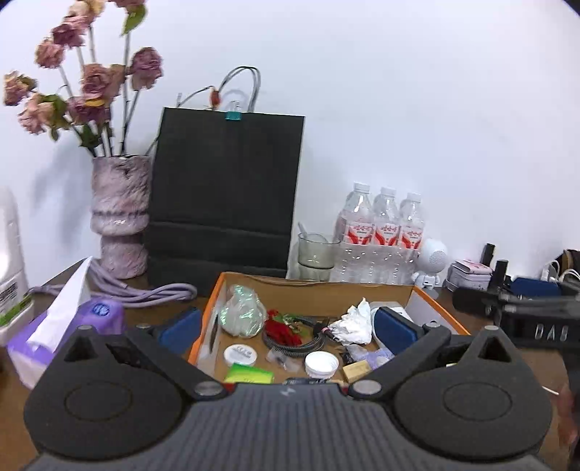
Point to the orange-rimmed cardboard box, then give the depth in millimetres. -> (319, 286), 420 mm
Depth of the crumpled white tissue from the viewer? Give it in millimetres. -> 374 mm
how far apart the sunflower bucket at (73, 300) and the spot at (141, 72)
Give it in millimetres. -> sunflower bucket not visible
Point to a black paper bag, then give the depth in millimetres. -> (224, 192), 423 mm
